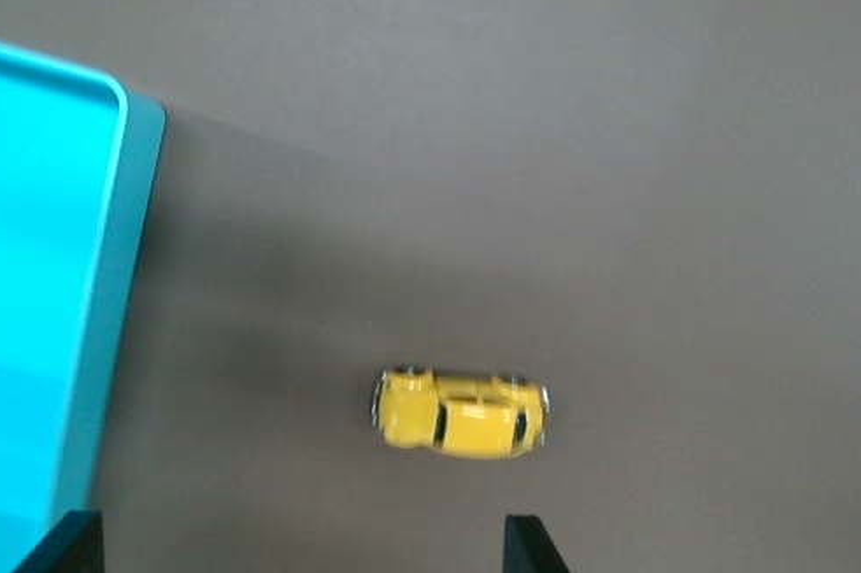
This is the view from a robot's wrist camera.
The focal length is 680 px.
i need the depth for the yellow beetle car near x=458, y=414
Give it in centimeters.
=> 41.4 centimeters
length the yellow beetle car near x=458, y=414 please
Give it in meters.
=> 0.112 meters
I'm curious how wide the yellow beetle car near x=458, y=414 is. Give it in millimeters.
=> 51 millimeters
